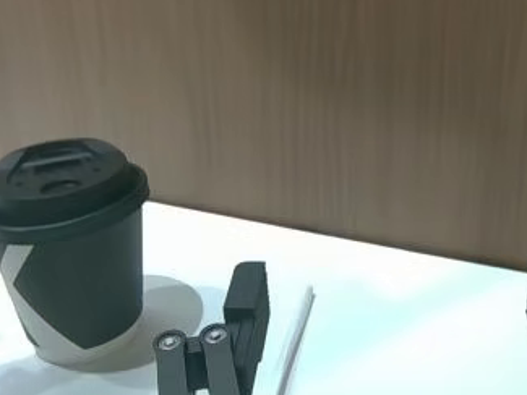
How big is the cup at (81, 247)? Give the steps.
Physical size ≈ 12.4 cm
Opposite edges: (33, 146), (127, 341)
Apparent size = sqrt((127 - 33)^2 + (341 - 146)^2) = 216 px
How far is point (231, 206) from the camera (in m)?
0.513
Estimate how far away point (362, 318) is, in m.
0.397
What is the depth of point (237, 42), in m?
0.458
